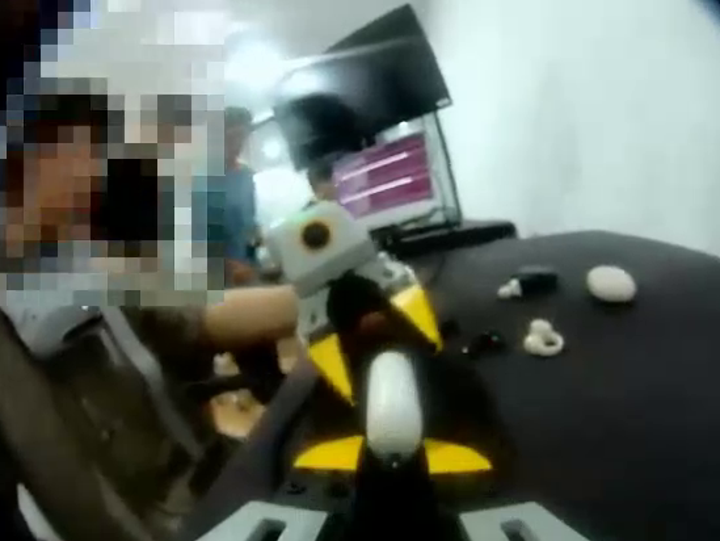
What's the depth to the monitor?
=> Roughly 77.1 cm
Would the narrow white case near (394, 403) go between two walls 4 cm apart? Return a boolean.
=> True
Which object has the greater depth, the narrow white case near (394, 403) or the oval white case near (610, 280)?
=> The oval white case
